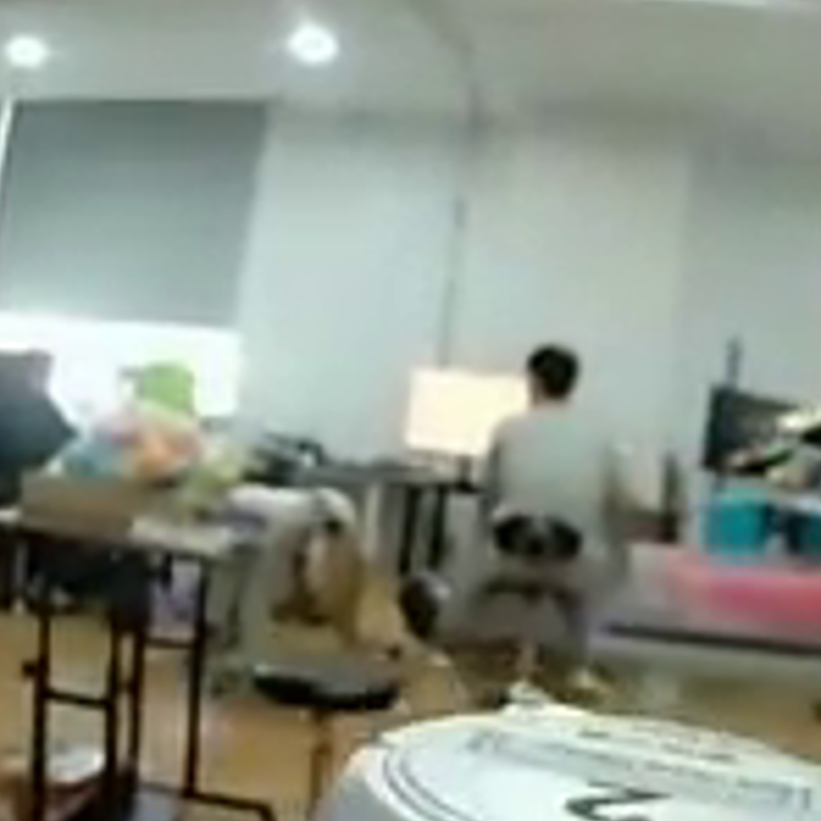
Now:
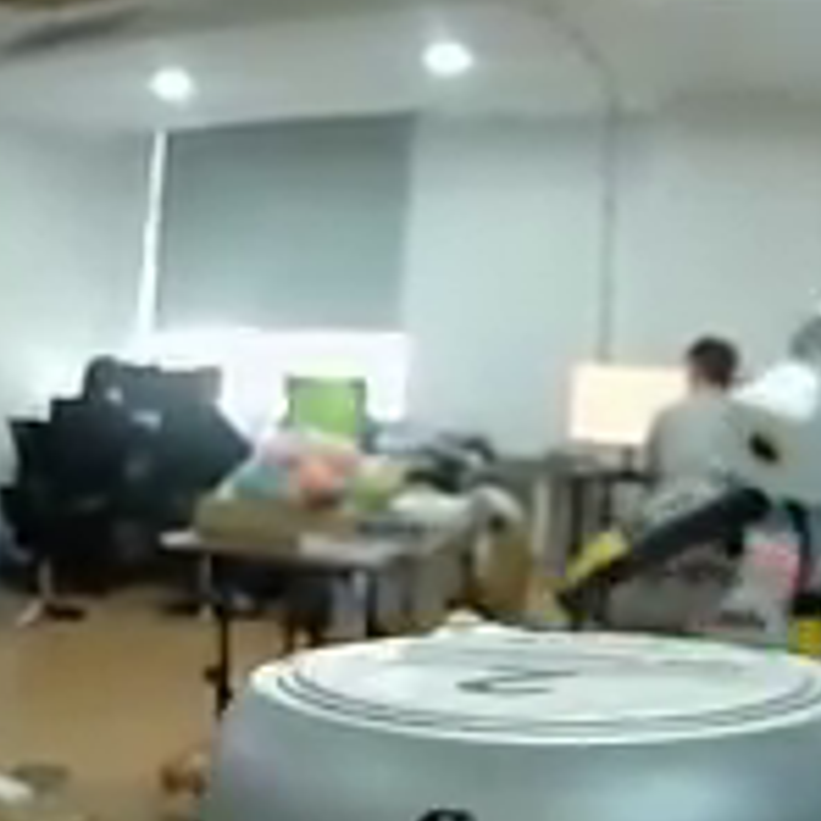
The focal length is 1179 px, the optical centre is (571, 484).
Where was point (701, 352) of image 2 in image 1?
[541, 363]
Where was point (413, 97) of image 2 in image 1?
[272, 83]
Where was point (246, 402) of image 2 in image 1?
[74, 389]
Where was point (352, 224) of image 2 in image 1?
[193, 214]
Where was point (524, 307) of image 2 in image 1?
[364, 310]
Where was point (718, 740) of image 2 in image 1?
moved
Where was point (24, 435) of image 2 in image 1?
out of view
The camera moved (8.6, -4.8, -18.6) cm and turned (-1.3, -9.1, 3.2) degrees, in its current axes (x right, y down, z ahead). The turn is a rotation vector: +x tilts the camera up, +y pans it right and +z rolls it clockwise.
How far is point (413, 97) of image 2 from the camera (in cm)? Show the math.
Match in image 1: (272, 83)
Lens distortion: too large to triangulate
Depth by eye ≈ 525.4 cm
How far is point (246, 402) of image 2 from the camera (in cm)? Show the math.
Match in image 1: (74, 389)
Lens distortion: too large to triangulate
Depth by eye ≈ 558.8 cm
